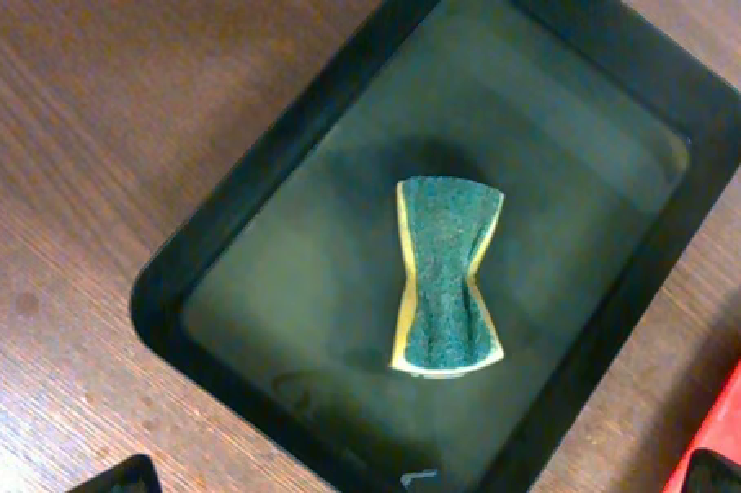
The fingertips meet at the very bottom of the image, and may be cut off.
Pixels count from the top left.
In the photo, the black tray at column 229, row 245 is found to the left of the gripper.
Along where the gripper points, the separation between its tips and the black tray at column 229, row 245 is 18 cm.
